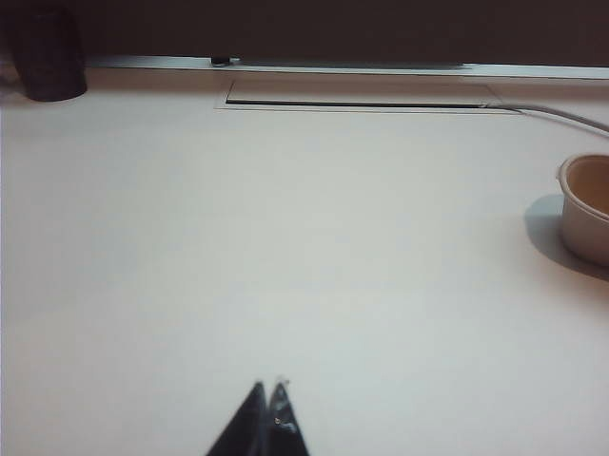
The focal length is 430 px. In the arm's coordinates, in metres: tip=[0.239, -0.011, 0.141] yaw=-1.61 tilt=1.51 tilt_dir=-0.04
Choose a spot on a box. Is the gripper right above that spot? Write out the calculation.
Box: pixel (587, 208)
Going straight down, the gripper lands: below the picture
Error right in the picture ≈ 0.194 m
Error up in the picture ≈ 0.193 m
Picture right, in the arm's axes = (cos(yaw), sin(yaw)) = (cos(-1.61), sin(-1.61)) = (-0.039, -0.999)
Picture up, in the arm's axes = (-sin(yaw), cos(yaw)) = (0.999, -0.039)
Move = error right * picture right + error up * picture up = 0.194 * (-0.039, -0.999) + 0.193 * (0.999, -0.039) = (0.185, -0.201) m
Target = tip + move = (0.239, -0.011) + (0.185, -0.201) = (0.424, -0.212) m
Length of the move = sqrt(0.185^2 + (-0.201)^2) = 0.273 m
Lined up (within 0.02 m)? 0.273 >= 0.02, so no
